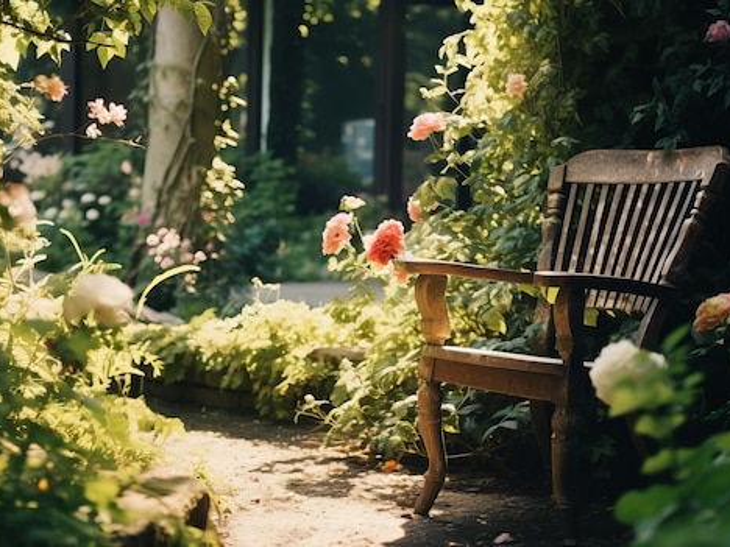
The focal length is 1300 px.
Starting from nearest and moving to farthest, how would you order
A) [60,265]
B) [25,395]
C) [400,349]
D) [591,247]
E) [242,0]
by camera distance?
[25,395]
[591,247]
[400,349]
[60,265]
[242,0]

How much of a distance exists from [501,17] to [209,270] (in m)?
3.11

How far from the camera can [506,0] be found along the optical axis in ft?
15.0

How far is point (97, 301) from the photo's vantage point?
253 cm

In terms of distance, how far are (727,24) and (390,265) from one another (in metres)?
1.52

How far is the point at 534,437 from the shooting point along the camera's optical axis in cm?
418

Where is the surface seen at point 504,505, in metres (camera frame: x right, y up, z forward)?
(0.42, -0.70, 3.91)

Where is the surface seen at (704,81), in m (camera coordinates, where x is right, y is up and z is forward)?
(1.07, 0.61, 4.11)

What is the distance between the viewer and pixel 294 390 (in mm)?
5261

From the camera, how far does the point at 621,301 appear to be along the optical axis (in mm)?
3751

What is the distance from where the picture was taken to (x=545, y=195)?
4.35 meters

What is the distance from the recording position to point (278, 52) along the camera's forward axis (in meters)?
12.2

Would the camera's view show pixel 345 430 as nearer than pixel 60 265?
Yes

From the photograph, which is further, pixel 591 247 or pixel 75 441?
pixel 591 247

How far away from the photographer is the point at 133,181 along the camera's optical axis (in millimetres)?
9078

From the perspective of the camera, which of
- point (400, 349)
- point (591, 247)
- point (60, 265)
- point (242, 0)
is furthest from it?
point (242, 0)

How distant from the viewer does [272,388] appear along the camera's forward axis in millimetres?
5332

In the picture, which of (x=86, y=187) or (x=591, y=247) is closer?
(x=591, y=247)

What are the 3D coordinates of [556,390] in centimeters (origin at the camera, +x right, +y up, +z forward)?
(50, -30, 338)

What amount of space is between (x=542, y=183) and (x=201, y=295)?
3.10 metres

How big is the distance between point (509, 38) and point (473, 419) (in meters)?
1.35

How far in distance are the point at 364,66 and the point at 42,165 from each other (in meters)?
7.25

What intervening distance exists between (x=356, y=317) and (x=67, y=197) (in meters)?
5.01
